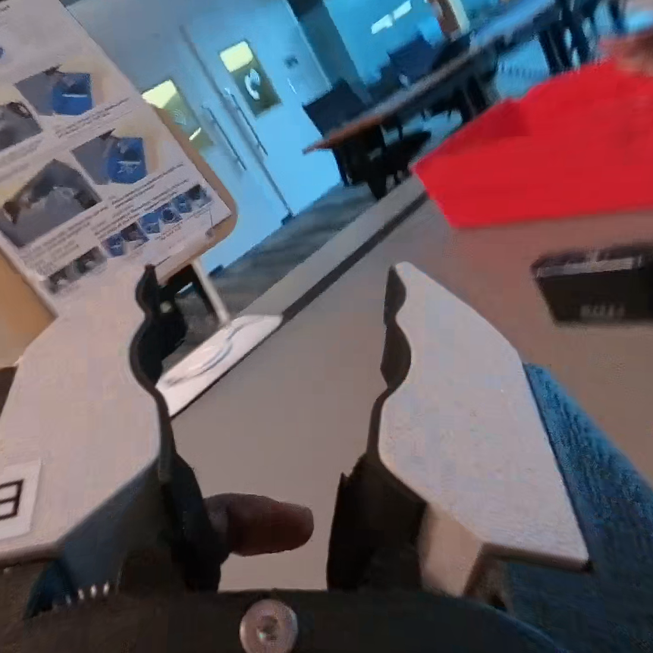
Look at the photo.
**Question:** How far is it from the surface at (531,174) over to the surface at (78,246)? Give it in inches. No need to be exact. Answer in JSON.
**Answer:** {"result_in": 21}

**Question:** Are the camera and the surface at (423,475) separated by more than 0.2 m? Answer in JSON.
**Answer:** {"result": false}

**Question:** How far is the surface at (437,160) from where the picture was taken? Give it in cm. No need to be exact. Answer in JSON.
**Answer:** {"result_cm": 58}

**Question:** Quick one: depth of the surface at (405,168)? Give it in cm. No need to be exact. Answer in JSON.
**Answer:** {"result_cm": 318}

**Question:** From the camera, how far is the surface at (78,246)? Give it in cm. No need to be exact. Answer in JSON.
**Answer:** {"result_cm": 58}

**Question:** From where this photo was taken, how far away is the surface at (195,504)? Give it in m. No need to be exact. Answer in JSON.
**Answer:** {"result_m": 0.12}

